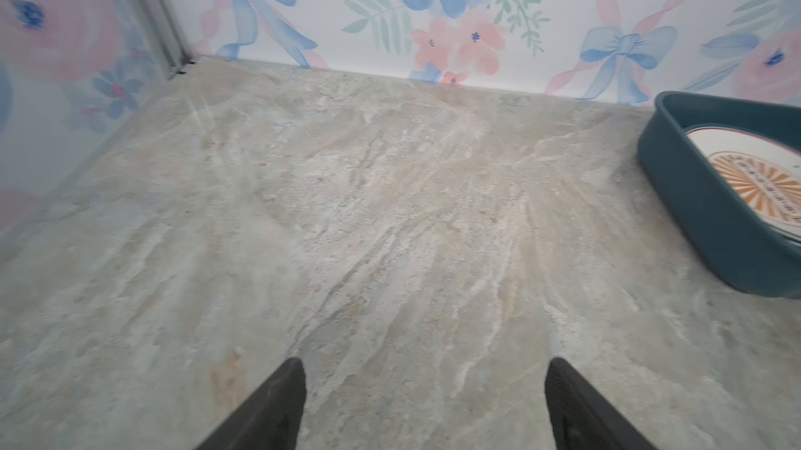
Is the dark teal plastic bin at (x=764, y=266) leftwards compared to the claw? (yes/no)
No.
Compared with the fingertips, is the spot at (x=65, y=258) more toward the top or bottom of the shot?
Top.
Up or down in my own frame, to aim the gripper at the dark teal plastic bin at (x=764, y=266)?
Down.
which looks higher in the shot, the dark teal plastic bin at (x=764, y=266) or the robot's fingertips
The dark teal plastic bin at (x=764, y=266).
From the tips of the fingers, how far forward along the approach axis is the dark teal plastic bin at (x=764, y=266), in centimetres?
About 14.1 centimetres.
